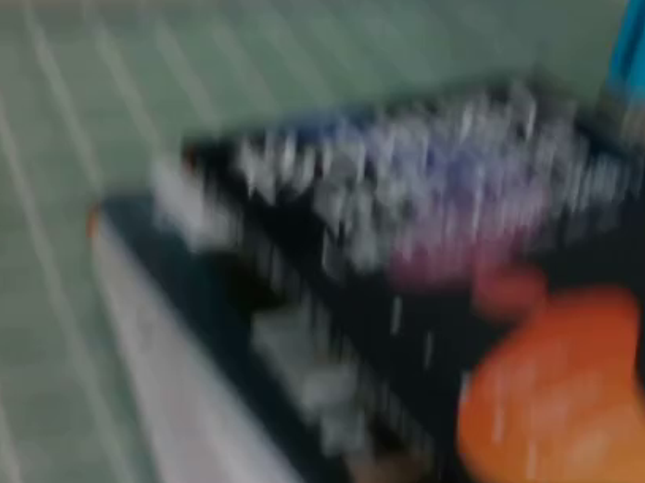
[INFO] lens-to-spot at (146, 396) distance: 468 millimetres
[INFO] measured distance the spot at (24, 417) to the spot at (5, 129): 239 millimetres
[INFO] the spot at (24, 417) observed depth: 461 millimetres
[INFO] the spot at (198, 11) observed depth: 762 millimetres
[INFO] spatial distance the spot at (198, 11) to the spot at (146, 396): 387 millimetres
